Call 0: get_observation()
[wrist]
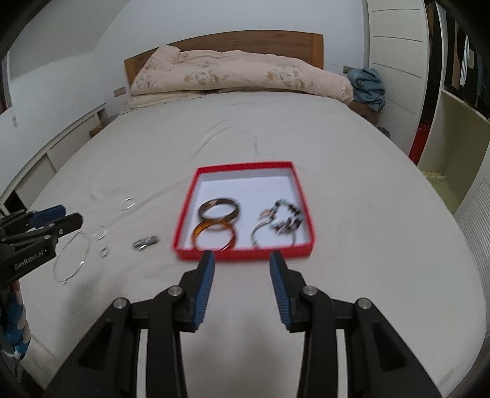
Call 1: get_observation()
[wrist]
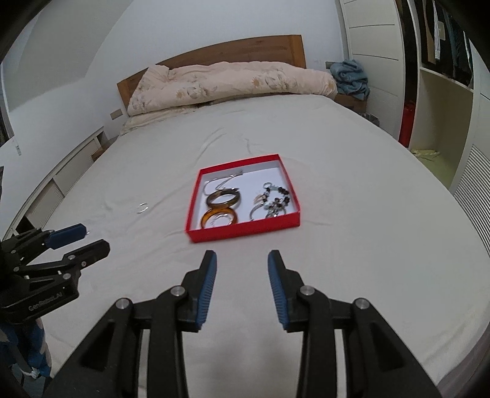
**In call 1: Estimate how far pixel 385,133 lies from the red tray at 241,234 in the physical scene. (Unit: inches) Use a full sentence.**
The estimated distance from pixel 385,133 to the red tray at 241,234 is 27.8 inches.

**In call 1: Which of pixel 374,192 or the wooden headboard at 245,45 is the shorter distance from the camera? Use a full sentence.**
Of the two, pixel 374,192 and the wooden headboard at 245,45, the one nearest the camera is pixel 374,192.

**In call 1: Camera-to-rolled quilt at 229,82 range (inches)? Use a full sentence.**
In camera coordinates, the rolled quilt at 229,82 has a depth of 42.9 inches.

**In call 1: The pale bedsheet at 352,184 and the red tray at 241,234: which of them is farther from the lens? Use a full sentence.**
Measured from the camera, the farther of the pale bedsheet at 352,184 and the red tray at 241,234 is the pale bedsheet.

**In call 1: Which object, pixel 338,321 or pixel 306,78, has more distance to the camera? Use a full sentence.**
Of pixel 338,321 and pixel 306,78, the camera is farther from pixel 306,78.

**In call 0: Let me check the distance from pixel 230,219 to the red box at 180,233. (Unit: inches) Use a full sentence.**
The distance separating pixel 230,219 and the red box at 180,233 is roughly 3.4 inches.

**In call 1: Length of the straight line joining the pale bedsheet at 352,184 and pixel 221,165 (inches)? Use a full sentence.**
Between the pale bedsheet at 352,184 and pixel 221,165, the distance is 12.6 inches.

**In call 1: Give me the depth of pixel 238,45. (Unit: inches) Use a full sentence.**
Looking through the camera, pixel 238,45 is about 47.0 inches away.

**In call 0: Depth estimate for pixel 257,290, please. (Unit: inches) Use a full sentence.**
The z-distance from the camera to pixel 257,290 is 9.4 inches.

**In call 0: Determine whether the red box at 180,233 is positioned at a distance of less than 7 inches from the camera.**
Nope.

